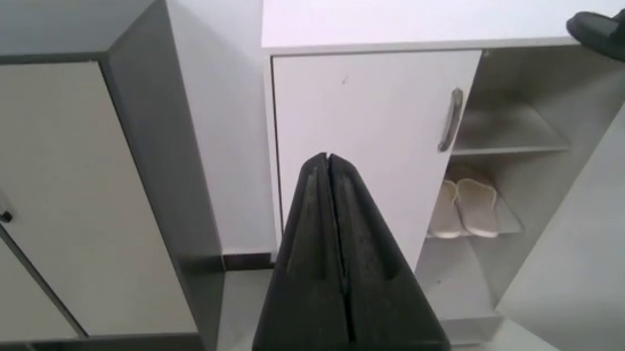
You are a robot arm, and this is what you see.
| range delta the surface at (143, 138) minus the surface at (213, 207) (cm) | -39.9 |
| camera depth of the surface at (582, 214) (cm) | 58.6 |
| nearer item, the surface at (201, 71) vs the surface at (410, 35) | surface at (410, 35) |
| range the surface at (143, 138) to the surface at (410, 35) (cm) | 35.1 |
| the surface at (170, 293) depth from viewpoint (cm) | 65.4 |
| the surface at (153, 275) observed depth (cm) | 61.7 |
